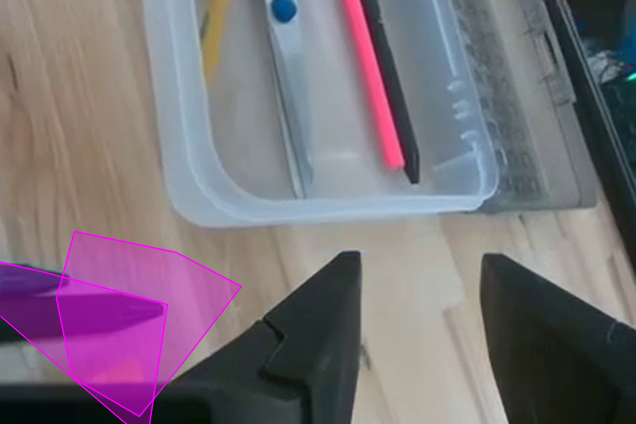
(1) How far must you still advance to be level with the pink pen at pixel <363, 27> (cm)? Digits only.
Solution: 15.5
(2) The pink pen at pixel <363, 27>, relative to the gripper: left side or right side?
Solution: left
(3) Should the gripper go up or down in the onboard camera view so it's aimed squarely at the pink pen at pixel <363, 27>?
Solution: up
